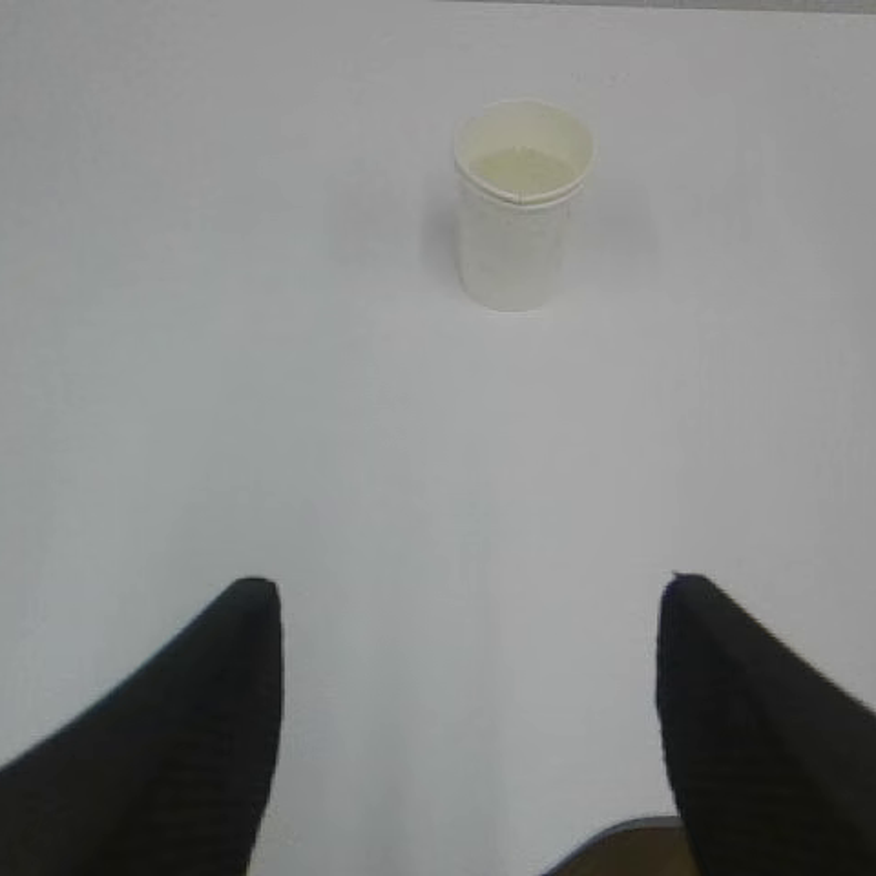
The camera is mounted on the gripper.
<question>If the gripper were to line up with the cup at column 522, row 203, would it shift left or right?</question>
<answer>right</answer>
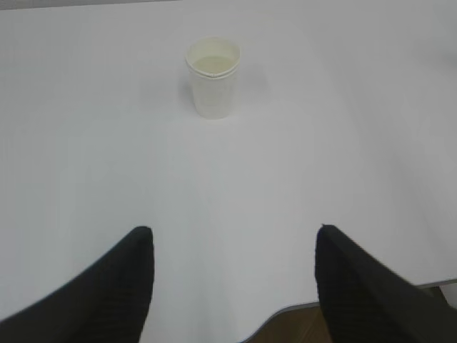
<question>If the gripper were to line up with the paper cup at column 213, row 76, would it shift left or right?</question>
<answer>left</answer>
